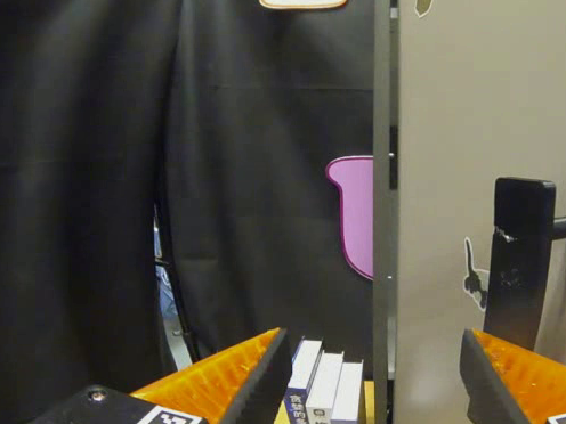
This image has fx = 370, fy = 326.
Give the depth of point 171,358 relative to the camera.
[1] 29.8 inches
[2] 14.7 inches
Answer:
1
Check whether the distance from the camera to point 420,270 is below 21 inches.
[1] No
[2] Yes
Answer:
2
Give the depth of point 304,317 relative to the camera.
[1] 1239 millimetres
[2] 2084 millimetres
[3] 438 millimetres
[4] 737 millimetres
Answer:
4
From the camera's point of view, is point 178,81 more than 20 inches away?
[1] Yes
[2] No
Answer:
1
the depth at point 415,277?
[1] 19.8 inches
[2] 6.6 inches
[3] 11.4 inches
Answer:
3
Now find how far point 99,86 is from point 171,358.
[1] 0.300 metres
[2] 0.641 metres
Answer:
2
